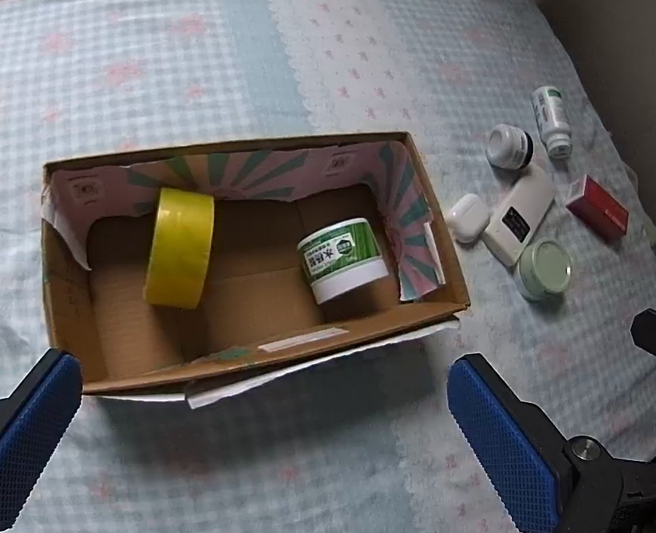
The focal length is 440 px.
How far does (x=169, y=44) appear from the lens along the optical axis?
40.8cm

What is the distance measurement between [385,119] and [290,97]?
0.11 metres

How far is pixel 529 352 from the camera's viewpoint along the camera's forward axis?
1.461ft

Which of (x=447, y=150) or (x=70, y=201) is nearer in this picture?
(x=70, y=201)

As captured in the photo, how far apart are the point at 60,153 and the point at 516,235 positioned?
485 mm

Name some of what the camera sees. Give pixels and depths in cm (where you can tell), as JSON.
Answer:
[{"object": "bed", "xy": [196, 32], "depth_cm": 42.2}, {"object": "cardboard box", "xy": [69, 294]}]

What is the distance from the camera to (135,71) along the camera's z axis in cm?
38.9

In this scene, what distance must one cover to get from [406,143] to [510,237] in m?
0.18

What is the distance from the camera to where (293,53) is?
451mm

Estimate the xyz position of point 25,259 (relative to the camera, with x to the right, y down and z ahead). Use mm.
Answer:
(-256, -5, 305)

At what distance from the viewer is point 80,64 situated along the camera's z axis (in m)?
0.37

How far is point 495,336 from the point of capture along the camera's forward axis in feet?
1.44

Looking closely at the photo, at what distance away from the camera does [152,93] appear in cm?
38.7

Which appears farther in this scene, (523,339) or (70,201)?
(523,339)

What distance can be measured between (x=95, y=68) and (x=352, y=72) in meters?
0.29

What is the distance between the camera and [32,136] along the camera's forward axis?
0.34 m

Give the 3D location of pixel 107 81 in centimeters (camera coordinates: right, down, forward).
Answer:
(-22.2, -19.2, 37.7)
